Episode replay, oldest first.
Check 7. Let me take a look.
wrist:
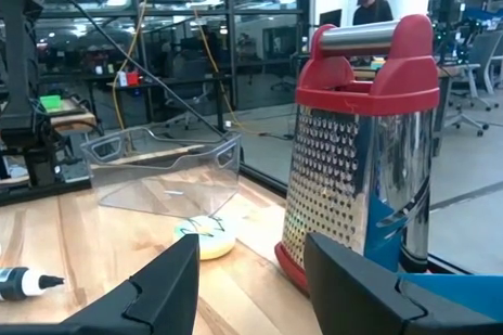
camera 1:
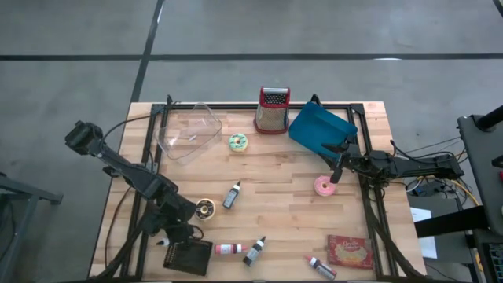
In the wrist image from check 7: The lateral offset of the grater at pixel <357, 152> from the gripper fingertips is 3.6 inches to the right.
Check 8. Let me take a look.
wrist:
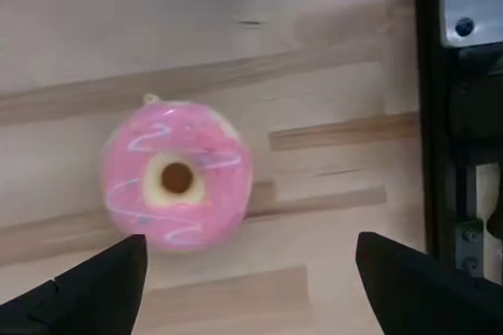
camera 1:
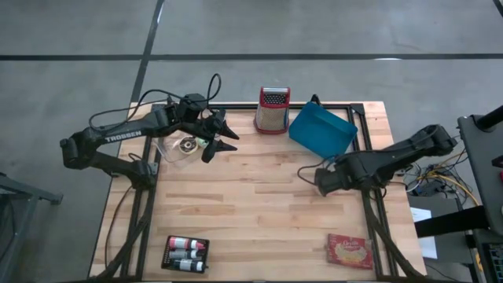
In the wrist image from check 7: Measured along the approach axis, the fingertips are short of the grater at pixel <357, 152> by 7.0 inches.
